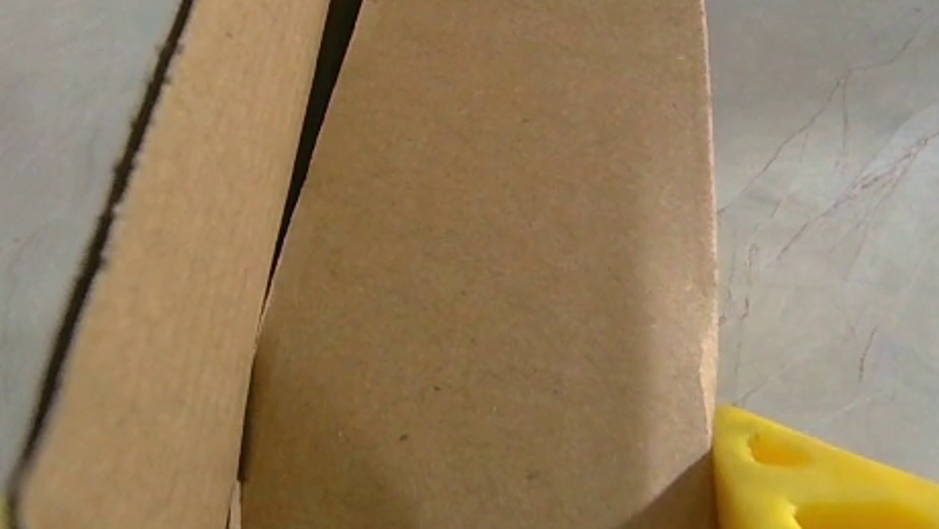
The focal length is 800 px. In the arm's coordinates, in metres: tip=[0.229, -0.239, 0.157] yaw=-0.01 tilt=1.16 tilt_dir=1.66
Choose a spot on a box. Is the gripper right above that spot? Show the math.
Box: at (456, 450)
Where the gripper would land: (466, 465)
Error right in the picture ≈ 0.004 m
Error up in the picture ≈ -0.005 m
Picture right, in the arm's axes = (cos(yaw), sin(yaw)) = (cos(-0.01), sin(-0.01)) = (1.000, -0.010)
Picture up, in the arm's axes = (-sin(yaw), cos(yaw)) = (0.010, 1.000)
Move = error right × picture right + error up × picture up = 0.004 × (1.000, -0.010) + (-0.005) × (0.010, 1.000) = (0.004, -0.005) m
New position = tip + move = (0.229, -0.239) + (0.004, -0.005) = (0.233, -0.244) m
Distance to move = √(0.004² + (-0.005)²) = 0.006 m
Lined up (within 0.02 m)? 0.006 < 0.02, so yes
